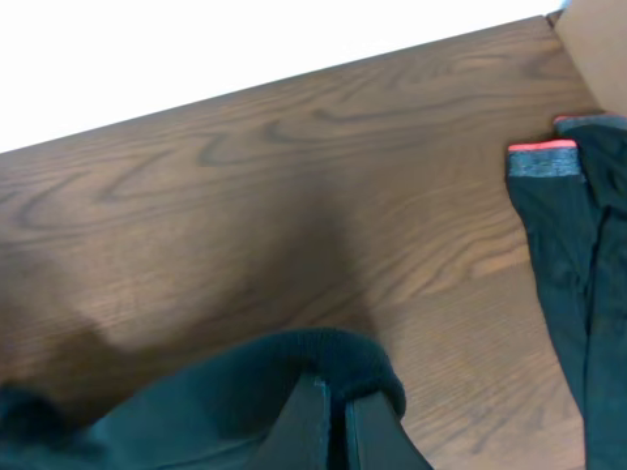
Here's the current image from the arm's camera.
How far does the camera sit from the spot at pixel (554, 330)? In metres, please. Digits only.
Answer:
0.479
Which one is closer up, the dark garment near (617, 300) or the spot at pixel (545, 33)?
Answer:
dark garment near (617, 300)
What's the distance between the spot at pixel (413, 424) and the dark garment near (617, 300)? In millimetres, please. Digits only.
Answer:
278
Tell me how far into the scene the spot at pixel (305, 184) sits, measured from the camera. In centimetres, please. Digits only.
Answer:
55.6
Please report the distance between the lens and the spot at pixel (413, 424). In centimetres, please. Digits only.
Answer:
45.9
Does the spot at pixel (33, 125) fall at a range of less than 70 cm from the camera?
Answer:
Yes.
